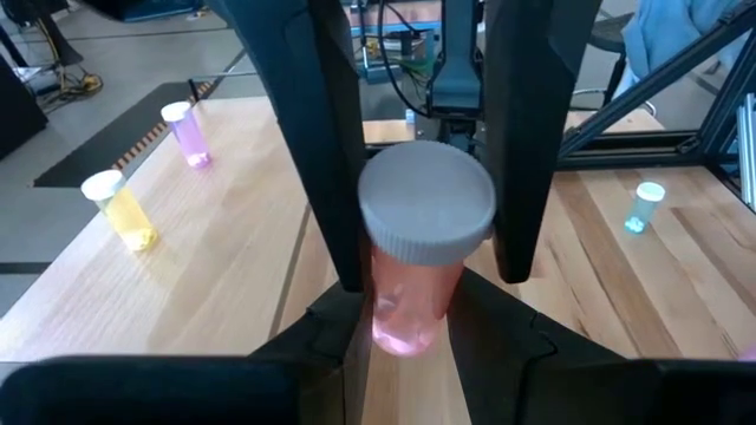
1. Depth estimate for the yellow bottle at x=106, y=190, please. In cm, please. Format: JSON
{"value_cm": 27.1}
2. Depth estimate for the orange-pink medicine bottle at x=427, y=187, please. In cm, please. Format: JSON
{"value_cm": 7.1}
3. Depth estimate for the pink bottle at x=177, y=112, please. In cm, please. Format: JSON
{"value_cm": 36.0}
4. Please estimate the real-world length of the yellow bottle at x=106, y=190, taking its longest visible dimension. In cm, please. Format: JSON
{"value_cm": 6.4}
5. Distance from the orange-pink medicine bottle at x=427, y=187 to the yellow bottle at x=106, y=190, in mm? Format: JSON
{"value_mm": 286}
